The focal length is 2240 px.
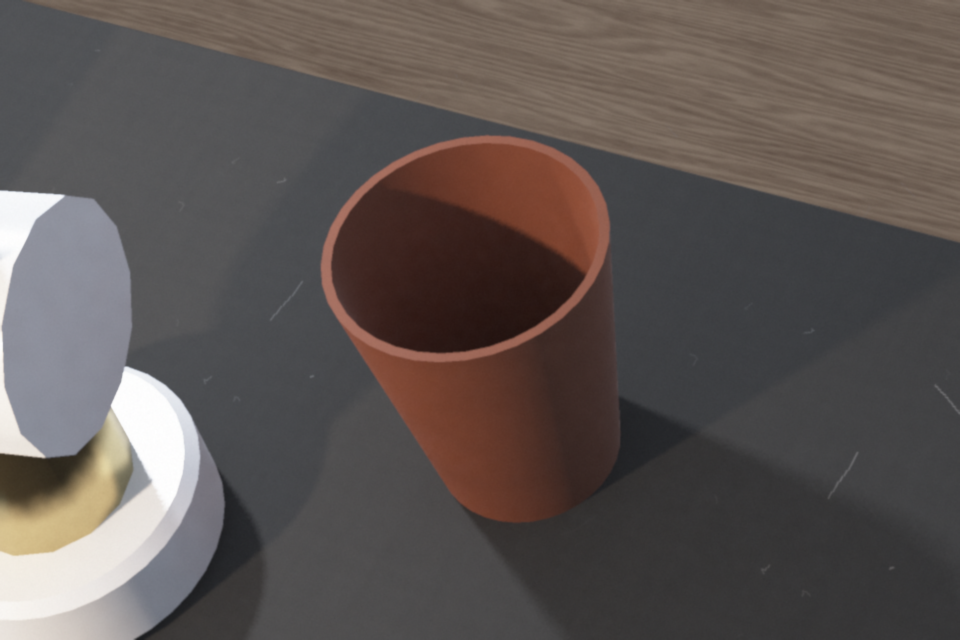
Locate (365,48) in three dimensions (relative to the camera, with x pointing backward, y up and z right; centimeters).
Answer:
(-221.7, 26.8, -11.3)

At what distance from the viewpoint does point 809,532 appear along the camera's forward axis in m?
0.69

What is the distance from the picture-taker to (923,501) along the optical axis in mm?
686

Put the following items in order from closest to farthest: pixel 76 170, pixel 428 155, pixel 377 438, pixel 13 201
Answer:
pixel 13 201, pixel 428 155, pixel 377 438, pixel 76 170

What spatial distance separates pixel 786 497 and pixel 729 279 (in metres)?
0.09

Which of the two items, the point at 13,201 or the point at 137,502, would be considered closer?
the point at 13,201

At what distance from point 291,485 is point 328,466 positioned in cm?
1.4

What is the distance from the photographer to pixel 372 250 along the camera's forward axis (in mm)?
684

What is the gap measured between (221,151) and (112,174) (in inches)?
1.69

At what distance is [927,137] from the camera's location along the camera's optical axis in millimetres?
1994

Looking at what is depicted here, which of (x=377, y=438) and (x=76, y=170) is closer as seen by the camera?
(x=377, y=438)

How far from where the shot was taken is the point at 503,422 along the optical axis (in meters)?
0.66

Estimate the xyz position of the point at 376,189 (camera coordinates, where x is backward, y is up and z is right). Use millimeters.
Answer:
(-677, 39, -31)

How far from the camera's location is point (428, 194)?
0.69 metres

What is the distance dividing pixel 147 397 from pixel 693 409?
0.582 feet

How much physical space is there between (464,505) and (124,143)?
0.23 m

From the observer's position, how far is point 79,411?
0.65 m

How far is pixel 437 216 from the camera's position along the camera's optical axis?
695mm

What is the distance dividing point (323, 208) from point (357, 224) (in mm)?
143

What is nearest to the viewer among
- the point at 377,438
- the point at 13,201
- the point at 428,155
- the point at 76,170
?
the point at 13,201

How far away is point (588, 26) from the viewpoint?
7.125 feet

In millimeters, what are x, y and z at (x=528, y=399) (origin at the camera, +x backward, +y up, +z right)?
(-650, -23, 14)

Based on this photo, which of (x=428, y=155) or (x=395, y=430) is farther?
(x=395, y=430)
